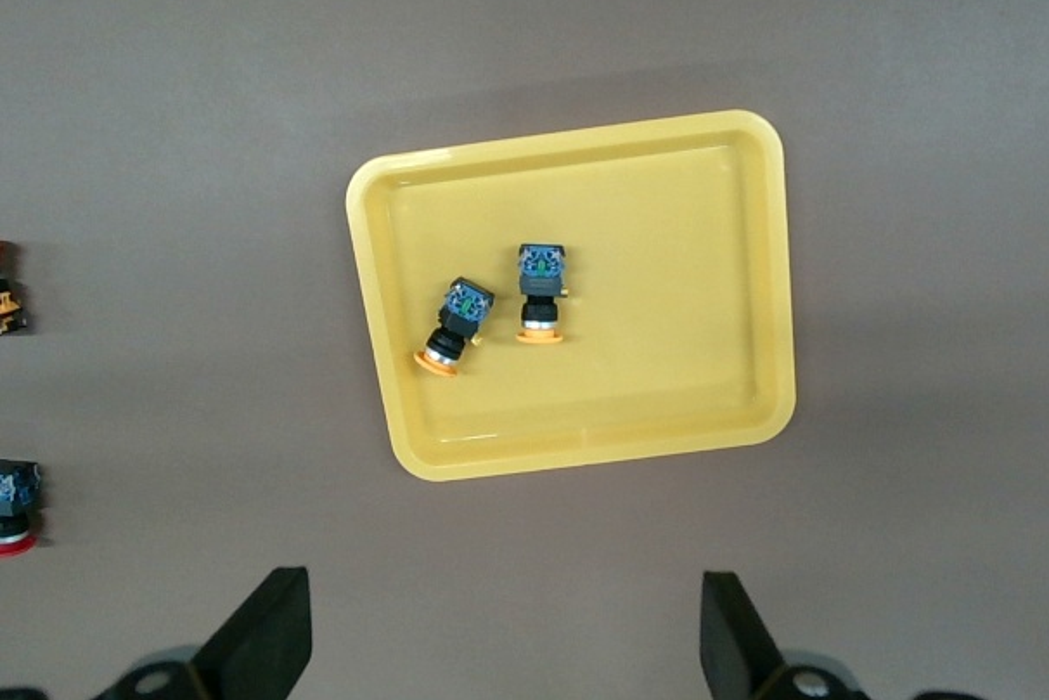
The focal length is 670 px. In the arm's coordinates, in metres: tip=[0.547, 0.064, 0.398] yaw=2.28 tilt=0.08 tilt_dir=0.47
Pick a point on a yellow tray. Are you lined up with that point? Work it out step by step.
Yellow tray: at (663, 210)
Going straight down, the gripper lands at: (548, 329)
Gap right in the image ≈ 0.094 m
Gap up in the image ≈ 0.091 m
Image right, in the arm's axes = (cos(yaw), sin(yaw)) = (cos(2.28), sin(2.28)) = (-0.651, 0.759)
Image up, in the arm's axes = (-sin(yaw), cos(yaw)) = (-0.759, -0.651)
Move = gap right * image right + gap up * image up = 0.094 * (-0.651, 0.759) + 0.091 * (-0.759, -0.651) = (-0.130, 0.012) m
New position = tip + move = (0.547, 0.064) + (-0.130, 0.012) = (0.417, 0.076) m
Length of the move = sqrt((-0.130)^2 + 0.012^2) = 0.131 m
Lined up (within 0.02 m)? 0.131 >= 0.02, so no
